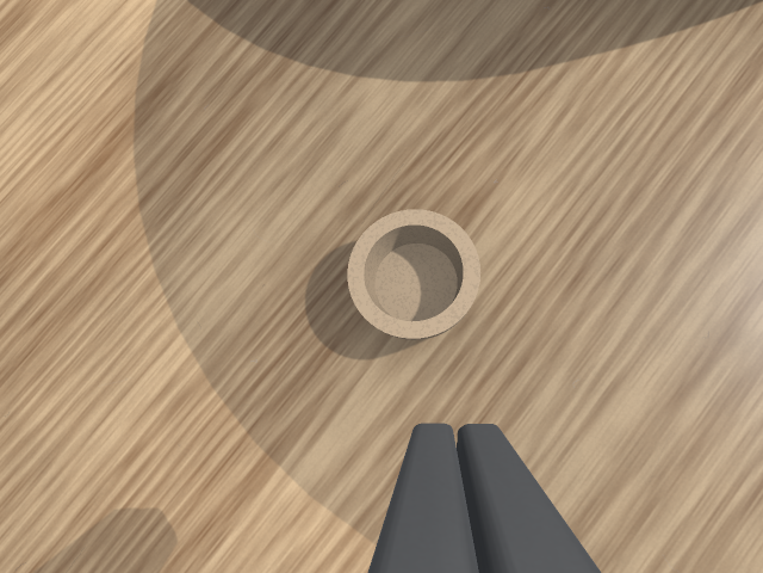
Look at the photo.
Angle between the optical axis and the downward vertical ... 15 degrees
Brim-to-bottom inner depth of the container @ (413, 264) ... 1.3 centimeters
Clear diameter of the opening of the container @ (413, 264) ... 2.9 centimeters
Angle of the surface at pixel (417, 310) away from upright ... 90 degrees
